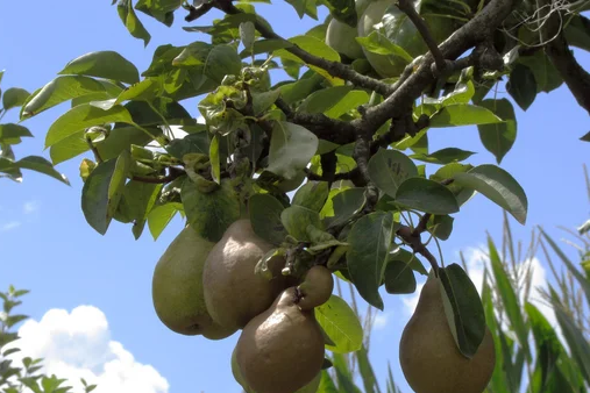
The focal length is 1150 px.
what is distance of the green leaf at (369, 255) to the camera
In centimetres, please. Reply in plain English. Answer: The camera is 82.8 centimetres from the green leaf at (369, 255).
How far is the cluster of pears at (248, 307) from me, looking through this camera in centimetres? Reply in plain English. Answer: Estimated at 87.1 centimetres.
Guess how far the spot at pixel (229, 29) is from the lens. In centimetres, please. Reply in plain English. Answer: 108.9 centimetres from the camera.
